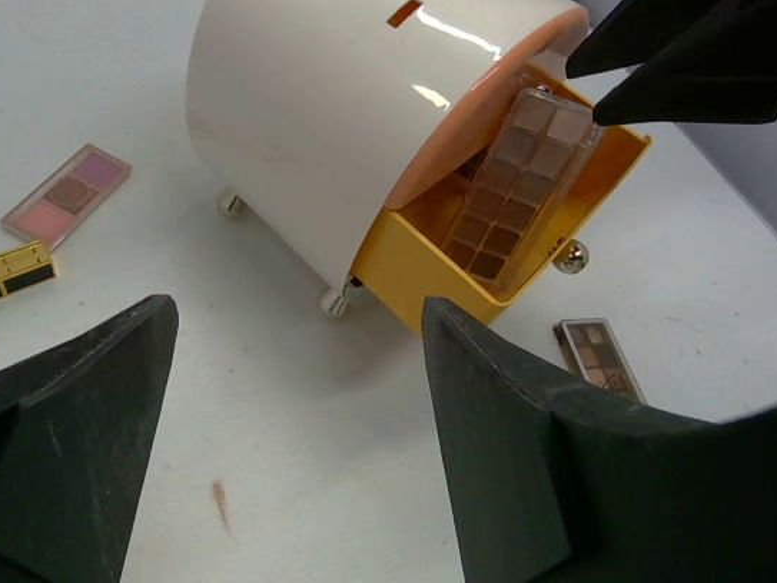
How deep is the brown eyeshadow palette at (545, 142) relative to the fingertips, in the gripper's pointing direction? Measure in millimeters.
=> 170 millimeters
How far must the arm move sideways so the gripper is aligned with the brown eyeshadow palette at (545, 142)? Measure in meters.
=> Right: 0.136 meters
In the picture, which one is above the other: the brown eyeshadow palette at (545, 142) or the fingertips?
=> The brown eyeshadow palette at (545, 142)
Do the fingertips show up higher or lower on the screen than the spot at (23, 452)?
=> Higher
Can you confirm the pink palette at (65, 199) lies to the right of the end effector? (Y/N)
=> N
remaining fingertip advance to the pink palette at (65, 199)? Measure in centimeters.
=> 23.5 centimeters
